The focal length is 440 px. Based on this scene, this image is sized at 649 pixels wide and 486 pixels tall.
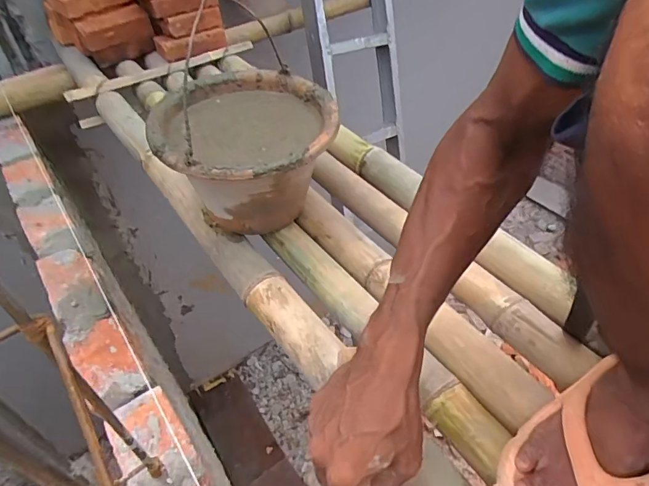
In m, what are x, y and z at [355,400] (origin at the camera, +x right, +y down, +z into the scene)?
(0.024, 0.120, 0.335)

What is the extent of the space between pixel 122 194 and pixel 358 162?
3.948ft

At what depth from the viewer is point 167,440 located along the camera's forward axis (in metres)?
0.550

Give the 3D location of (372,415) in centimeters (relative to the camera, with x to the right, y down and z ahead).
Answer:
(3.6, 12.8, 32.7)

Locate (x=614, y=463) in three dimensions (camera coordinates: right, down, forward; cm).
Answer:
(24.7, 18.8, 37.6)

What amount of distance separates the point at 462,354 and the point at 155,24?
3.293 feet

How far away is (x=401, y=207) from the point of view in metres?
0.697

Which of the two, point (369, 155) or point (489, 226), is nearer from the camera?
point (489, 226)

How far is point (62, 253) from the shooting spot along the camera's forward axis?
2.531 feet

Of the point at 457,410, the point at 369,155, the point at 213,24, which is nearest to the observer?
the point at 457,410

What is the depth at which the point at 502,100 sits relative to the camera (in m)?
0.319

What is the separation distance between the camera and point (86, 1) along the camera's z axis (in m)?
1.016

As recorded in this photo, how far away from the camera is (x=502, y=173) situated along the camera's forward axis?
353 millimetres

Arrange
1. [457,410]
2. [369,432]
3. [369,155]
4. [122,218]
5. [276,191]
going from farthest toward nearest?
[122,218] → [369,155] → [276,191] → [457,410] → [369,432]

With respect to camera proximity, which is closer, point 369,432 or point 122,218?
point 369,432

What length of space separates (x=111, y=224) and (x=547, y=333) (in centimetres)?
160.8

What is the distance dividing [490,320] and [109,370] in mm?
517

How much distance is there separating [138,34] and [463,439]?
1.073m

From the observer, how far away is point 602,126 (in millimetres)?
138

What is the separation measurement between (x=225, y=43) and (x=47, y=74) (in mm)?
465

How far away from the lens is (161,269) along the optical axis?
6.399 feet

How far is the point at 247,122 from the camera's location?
61.8 centimetres

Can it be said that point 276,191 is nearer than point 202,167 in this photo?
No
